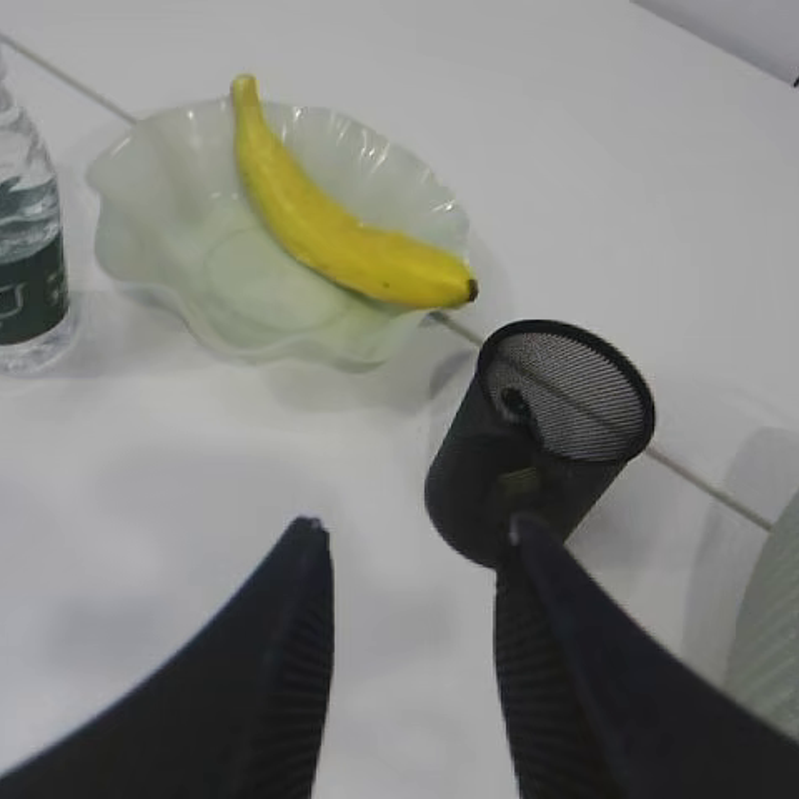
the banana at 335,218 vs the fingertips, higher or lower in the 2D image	Higher
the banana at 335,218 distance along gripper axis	39.4cm
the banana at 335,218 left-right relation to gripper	Left
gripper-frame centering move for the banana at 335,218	3.9cm left, 5.1cm down
